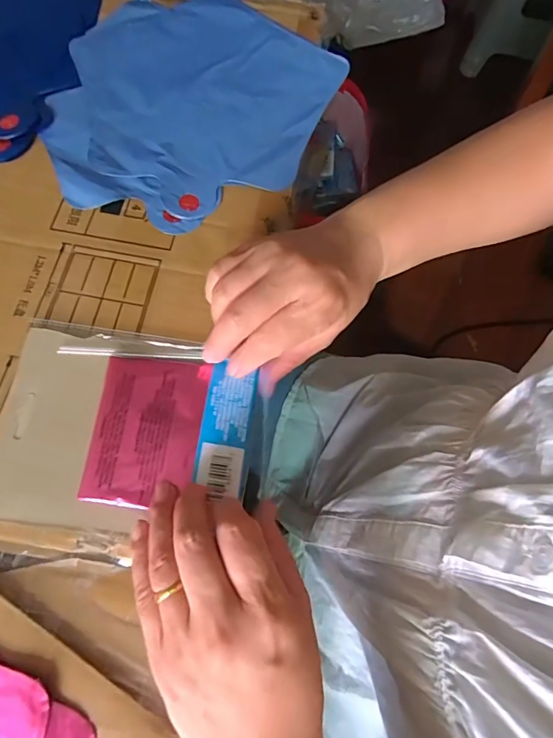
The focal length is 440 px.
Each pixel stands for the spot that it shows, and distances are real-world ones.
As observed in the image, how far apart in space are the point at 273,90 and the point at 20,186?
0.756 ft

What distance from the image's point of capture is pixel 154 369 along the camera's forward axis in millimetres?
276

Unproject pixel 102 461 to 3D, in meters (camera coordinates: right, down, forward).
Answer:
(-0.104, 0.053, 0.258)

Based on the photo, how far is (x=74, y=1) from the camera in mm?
395

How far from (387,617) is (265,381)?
0.164 m

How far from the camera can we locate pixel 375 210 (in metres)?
0.279

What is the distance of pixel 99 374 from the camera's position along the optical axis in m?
0.274

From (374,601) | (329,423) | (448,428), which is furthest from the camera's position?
(329,423)

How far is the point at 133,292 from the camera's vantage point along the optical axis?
30.0 centimetres

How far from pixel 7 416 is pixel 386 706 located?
29.0 cm

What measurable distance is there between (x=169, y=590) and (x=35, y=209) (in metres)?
0.280

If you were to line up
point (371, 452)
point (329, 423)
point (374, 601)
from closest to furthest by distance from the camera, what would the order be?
1. point (374, 601)
2. point (371, 452)
3. point (329, 423)

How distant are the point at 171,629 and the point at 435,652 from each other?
0.474 feet

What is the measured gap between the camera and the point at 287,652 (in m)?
0.199

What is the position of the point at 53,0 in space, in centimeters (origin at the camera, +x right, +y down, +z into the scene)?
(-21.9, -36.1, 39.3)

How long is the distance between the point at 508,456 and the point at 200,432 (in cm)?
17.1

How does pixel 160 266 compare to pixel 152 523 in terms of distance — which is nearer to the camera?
pixel 152 523

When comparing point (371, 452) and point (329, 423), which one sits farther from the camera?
point (329, 423)

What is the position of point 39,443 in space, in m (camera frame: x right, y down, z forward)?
(-0.144, 0.043, 0.262)

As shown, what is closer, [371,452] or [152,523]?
[152,523]

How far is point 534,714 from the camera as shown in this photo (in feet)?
0.614

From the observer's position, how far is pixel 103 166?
327 mm

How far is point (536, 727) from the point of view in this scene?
184 mm
